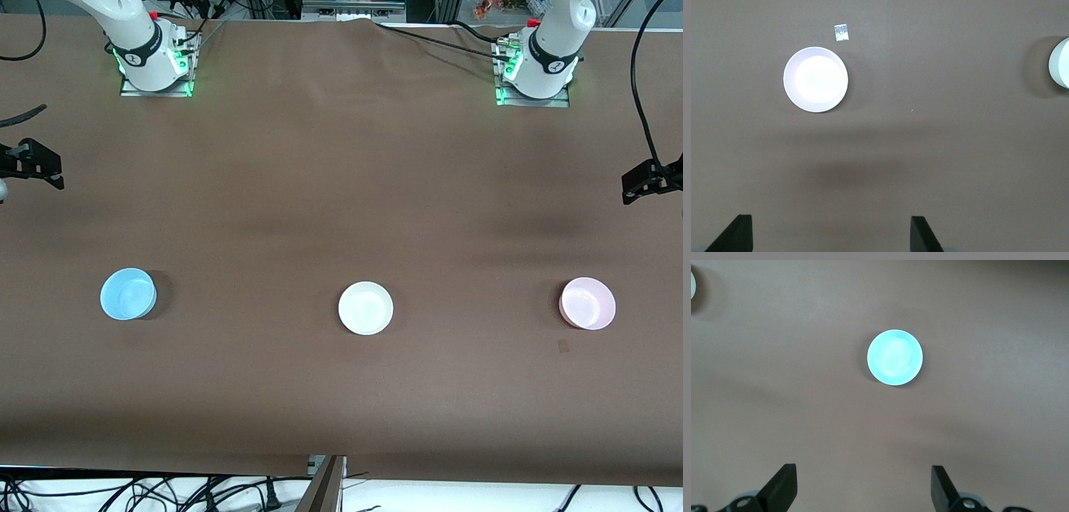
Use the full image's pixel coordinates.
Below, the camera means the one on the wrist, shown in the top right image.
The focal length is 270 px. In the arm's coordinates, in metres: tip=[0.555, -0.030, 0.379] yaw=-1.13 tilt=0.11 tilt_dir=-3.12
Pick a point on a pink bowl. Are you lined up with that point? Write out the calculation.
Pink bowl: at (816, 79)
Spot straight below the gripper: (853, 113)
Gap right in the image ≈ -0.072 m
Gap up in the image ≈ 0.070 m
Image right, in the arm's axes = (cos(yaw), sin(yaw)) = (cos(-1.13), sin(-1.13)) = (0.427, -0.904)
Image up, in the arm's axes = (-sin(yaw), cos(yaw)) = (0.904, 0.427)
Move = gap right · image right + gap up · image up = -0.072 · (0.427, -0.904) + 0.070 · (0.904, 0.427) = (0.033, 0.095) m
Target = tip + move = (0.555, -0.030) + (0.033, 0.095) = (0.588, 0.065) m
Distance to move = √(0.033² + 0.095²) = 0.101 m
Lined up (within 0.02 m)? 0.101 ≥ 0.02, so no
